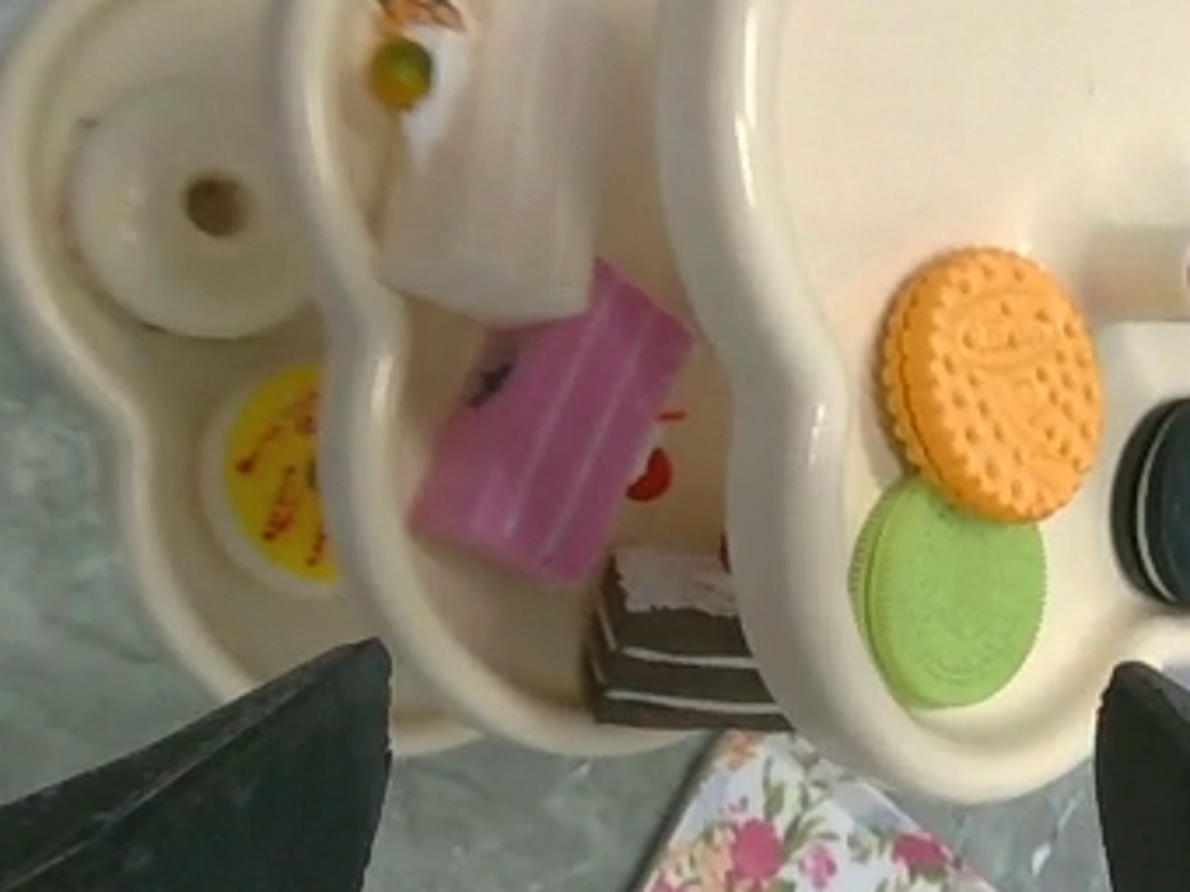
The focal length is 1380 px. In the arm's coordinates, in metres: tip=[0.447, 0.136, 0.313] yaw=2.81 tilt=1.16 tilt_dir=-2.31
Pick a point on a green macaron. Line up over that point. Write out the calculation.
Green macaron: pixel (950, 582)
Spot straight below the gripper: (26, 670)
Gap right in the image ≈ 0.083 m
Gap up in the image ≈ 0.018 m
Image right, in the arm's axes = (cos(yaw), sin(yaw)) = (cos(2.81), sin(2.81)) = (-0.946, 0.326)
Image up, in the arm's axes = (-sin(yaw), cos(yaw)) = (-0.326, -0.946)
Move = gap right × image right + gap up × image up = 0.083 × (-0.946, 0.326) + 0.018 × (-0.326, -0.946) = (-0.084, 0.010) m
New position = tip + move = (0.447, 0.136) + (-0.084, 0.010) = (0.363, 0.146) m
Distance to move = √((-0.084)² + 0.010²) = 0.085 m
Lined up before moving (within 0.02 m)? 0.085 ≥ 0.02, so no
